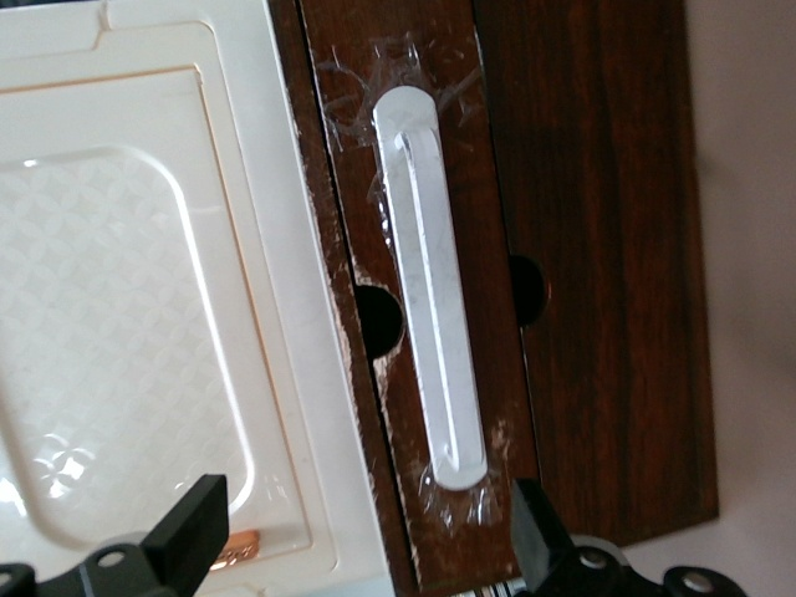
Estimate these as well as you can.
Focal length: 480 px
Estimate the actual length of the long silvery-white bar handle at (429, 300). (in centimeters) Roughly 21.6 cm.
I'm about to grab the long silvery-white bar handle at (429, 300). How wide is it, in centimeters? Roughly 3.0 cm.
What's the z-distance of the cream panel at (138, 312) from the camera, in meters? Roughly 0.250 m.
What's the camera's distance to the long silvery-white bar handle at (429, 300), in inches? Roughly 9.5 in.
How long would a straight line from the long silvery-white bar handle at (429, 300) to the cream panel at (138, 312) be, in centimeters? Roughly 15.1 cm.
